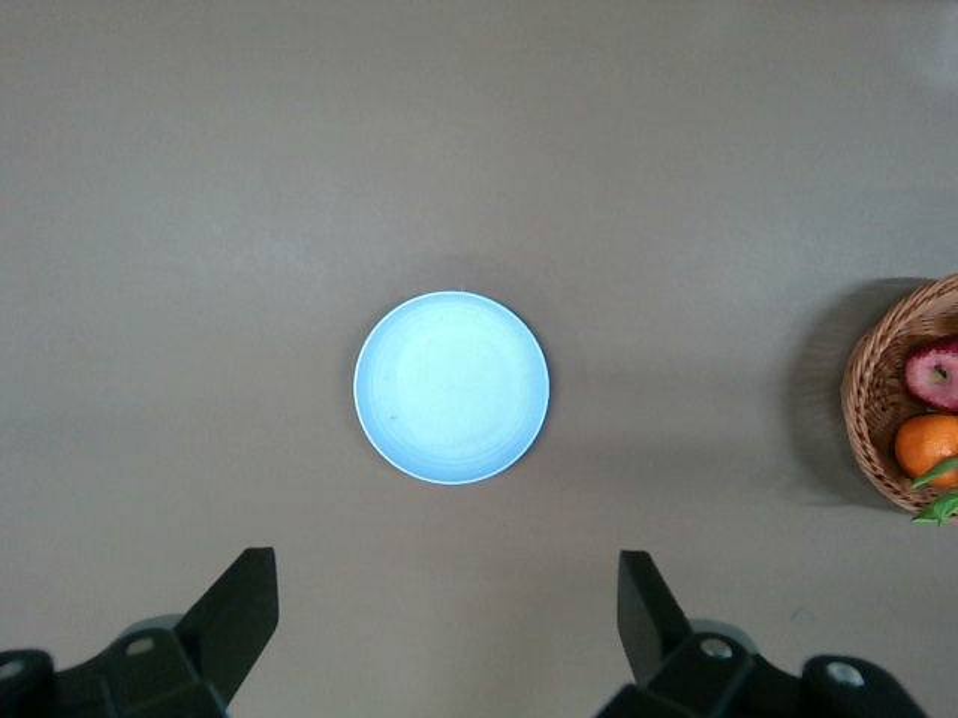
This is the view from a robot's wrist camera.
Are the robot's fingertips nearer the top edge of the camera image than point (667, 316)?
No.
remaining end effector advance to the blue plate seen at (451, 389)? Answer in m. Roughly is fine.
Approximately 0.45 meters.
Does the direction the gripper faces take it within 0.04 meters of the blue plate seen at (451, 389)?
Yes
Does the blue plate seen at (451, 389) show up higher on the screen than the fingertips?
Yes.
